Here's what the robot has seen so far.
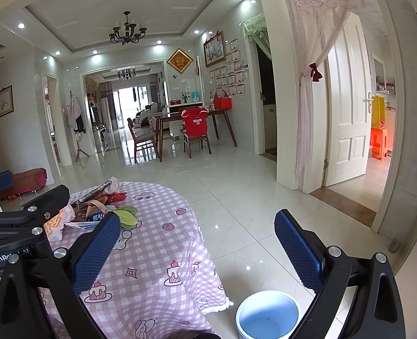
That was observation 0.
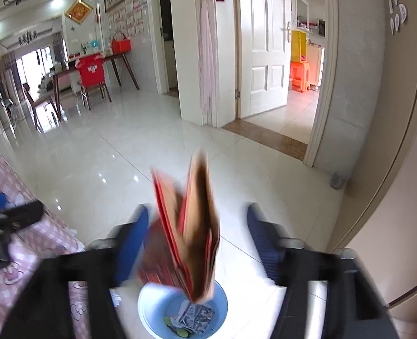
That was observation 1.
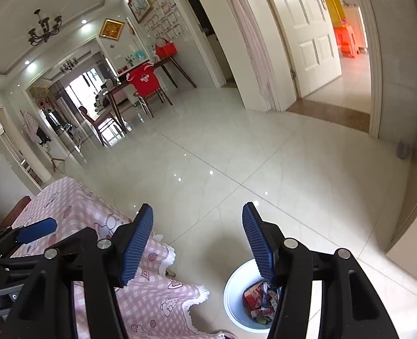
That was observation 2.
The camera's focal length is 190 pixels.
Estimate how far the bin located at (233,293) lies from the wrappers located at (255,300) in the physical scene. 0.12 m
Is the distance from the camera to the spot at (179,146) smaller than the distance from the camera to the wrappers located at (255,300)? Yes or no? no
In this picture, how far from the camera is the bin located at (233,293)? 0.53 m
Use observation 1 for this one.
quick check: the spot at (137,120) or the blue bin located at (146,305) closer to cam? the blue bin located at (146,305)
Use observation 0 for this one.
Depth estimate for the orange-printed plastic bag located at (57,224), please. 0.34 m
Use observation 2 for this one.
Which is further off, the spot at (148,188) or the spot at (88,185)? the spot at (88,185)
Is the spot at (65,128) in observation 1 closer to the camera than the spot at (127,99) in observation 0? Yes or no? yes
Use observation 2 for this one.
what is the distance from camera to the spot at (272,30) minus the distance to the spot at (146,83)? -1.34 m
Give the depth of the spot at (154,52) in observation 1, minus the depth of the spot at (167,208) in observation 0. 1.69 m
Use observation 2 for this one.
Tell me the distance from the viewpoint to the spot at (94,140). 3.36 m
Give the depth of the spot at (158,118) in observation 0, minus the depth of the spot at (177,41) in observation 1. 1.77 m
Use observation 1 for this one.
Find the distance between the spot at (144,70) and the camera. 2.51 m
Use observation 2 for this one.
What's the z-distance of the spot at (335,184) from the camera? 0.85 m
